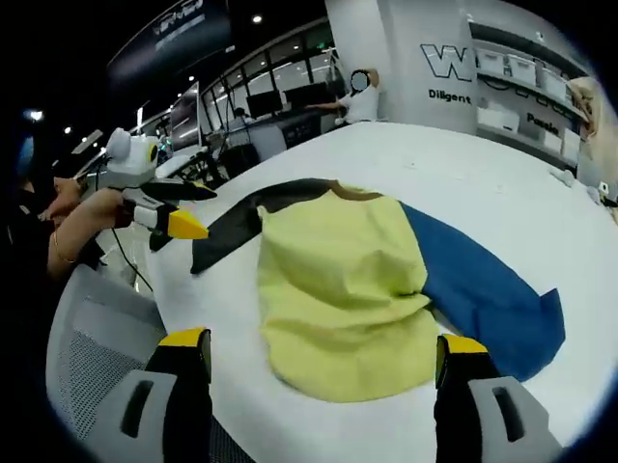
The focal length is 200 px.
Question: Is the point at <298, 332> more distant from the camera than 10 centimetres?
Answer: Yes.

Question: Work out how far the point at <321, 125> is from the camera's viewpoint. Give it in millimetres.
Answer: Roughly 2156 millimetres.

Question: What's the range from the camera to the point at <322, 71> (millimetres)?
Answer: 2654 millimetres from the camera.

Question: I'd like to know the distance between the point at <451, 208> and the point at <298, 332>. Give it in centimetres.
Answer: It's about 30.5 centimetres.

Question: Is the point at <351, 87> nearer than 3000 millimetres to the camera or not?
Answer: Yes.

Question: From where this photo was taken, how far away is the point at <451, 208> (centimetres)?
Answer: About 29.2 centimetres from the camera.

